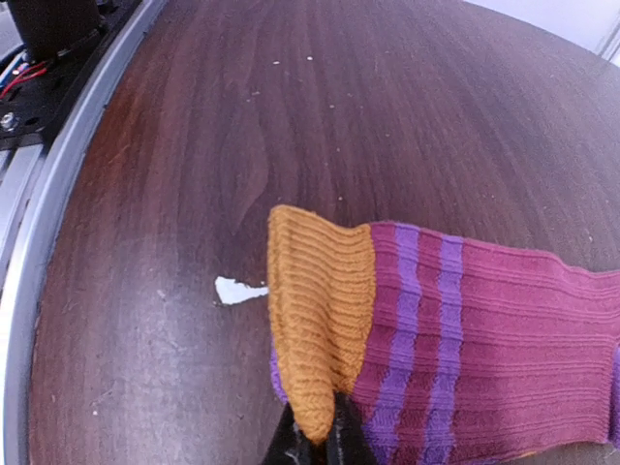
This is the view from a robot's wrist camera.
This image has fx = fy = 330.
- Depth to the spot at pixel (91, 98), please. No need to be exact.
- 155 millimeters
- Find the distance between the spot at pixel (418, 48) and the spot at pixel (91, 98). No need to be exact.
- 231 millimeters
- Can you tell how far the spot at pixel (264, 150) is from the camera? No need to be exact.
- 151 millimeters
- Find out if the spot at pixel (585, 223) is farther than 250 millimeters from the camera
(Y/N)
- N
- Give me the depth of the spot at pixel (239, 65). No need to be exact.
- 185 millimeters
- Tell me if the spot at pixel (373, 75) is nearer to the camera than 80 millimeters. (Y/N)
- N
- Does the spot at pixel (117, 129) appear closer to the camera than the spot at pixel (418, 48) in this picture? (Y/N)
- Y
